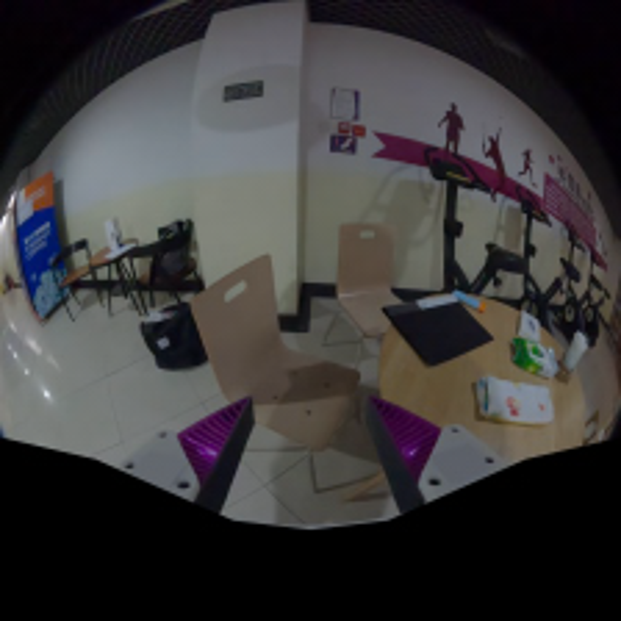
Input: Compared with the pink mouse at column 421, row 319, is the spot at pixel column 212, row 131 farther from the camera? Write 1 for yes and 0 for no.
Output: Not in view.
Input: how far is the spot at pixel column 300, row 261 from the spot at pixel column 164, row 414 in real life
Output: 1436 mm.
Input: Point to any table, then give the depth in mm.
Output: column 458, row 361, 542 mm
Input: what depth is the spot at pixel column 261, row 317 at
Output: 918 mm.
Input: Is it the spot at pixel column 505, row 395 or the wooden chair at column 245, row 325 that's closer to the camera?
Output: The spot at pixel column 505, row 395.
